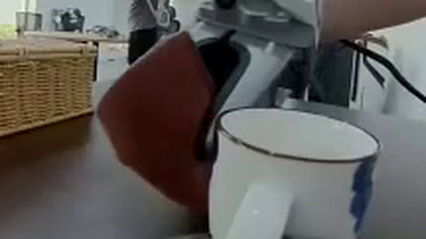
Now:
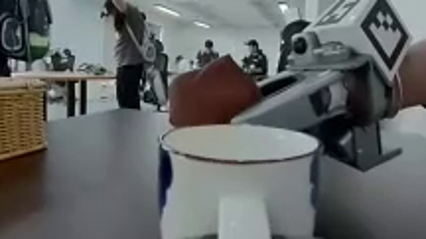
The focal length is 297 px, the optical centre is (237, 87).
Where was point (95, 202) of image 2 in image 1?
hidden
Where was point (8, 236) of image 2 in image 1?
[96, 197]
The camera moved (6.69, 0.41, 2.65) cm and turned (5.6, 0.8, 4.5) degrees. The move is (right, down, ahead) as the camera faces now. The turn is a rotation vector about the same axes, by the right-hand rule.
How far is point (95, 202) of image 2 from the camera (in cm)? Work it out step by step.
In image 1: hidden, so can't triangulate
Depth ≈ 26.2 cm
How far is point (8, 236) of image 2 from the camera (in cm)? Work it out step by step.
In image 1: (96, 197)
Lens distortion: too large to triangulate
Depth ≈ 18.1 cm
